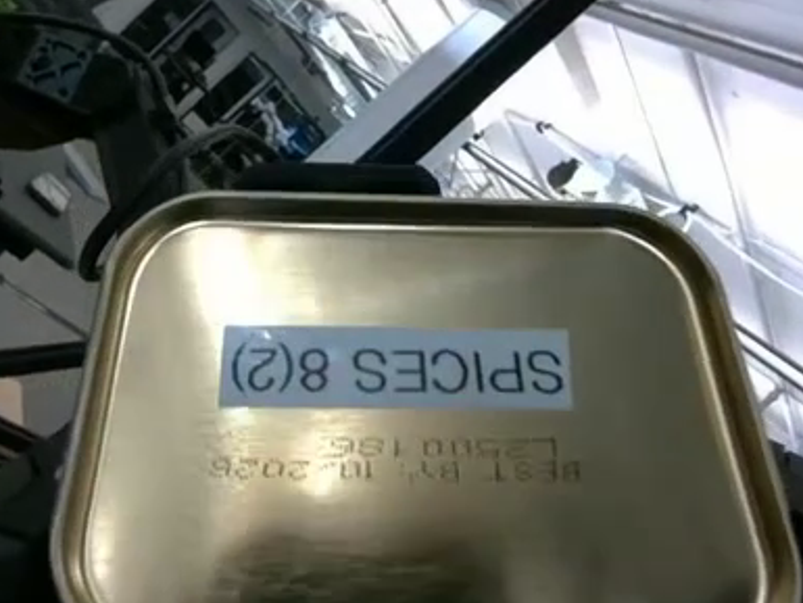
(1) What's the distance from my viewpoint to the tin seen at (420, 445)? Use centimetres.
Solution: It's 6.4cm away.
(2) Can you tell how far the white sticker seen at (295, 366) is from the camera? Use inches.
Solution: That's 2.7in.
